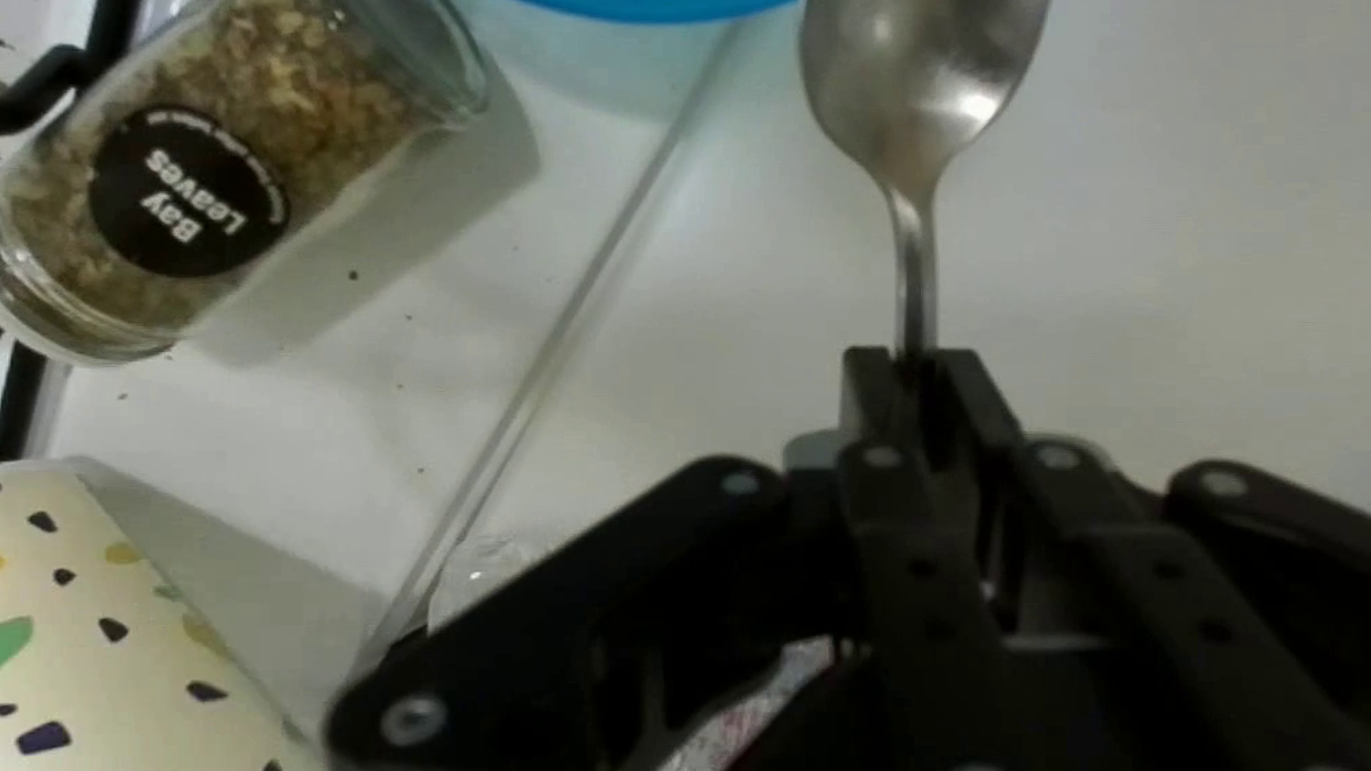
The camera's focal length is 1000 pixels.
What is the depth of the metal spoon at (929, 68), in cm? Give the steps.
Real span ≈ 3.7 cm
Endpoints: (798, 41), (1016, 87)
Apparent span = √((1016 − 798)² + (87 − 41)²) = 223 px
Depth = focal length × real span ÷ apparent span = 1000 × 3.7 ÷ 223 = 16.6 cm
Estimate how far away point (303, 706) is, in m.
0.337
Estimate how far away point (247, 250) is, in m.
0.172
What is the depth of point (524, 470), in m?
0.283
